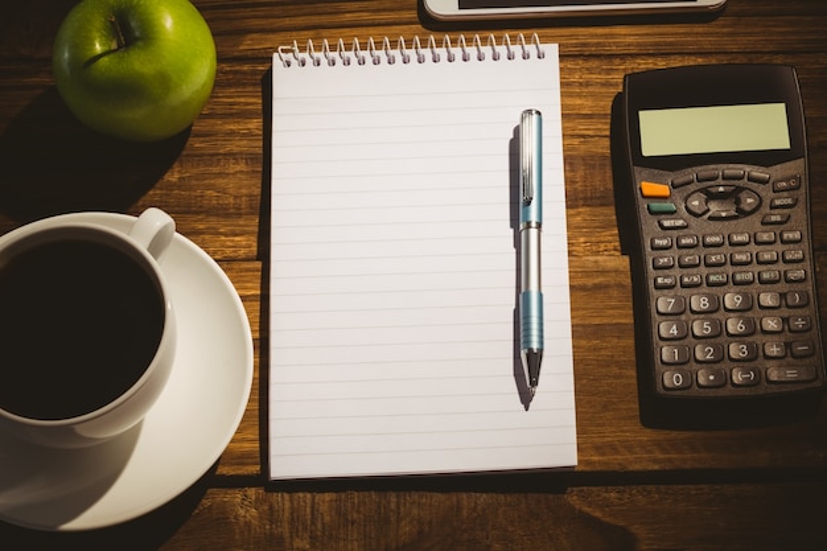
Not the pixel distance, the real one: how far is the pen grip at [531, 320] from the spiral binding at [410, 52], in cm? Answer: Roughly 15.1 centimetres.
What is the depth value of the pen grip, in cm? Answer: Roughly 56.9 centimetres.
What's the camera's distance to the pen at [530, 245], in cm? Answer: Roughly 57.8 centimetres.
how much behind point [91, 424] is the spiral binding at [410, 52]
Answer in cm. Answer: Roughly 11.2 centimetres.
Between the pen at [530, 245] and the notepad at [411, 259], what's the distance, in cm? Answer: Roughly 5.8 centimetres.
